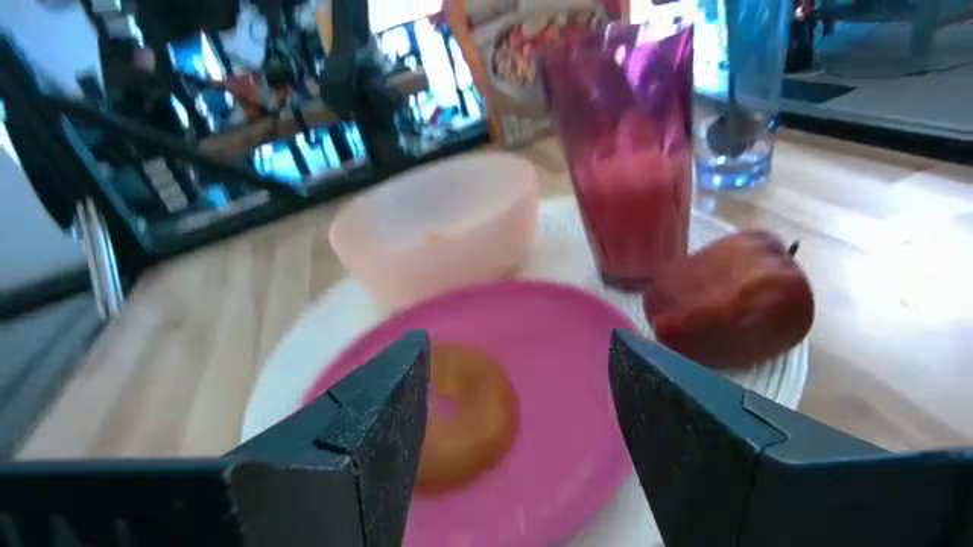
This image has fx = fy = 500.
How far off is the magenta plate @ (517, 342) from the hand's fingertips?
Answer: roughly 8.0 in
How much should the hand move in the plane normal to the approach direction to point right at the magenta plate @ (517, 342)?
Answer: 0.3 in to the right, then 3.7 in down
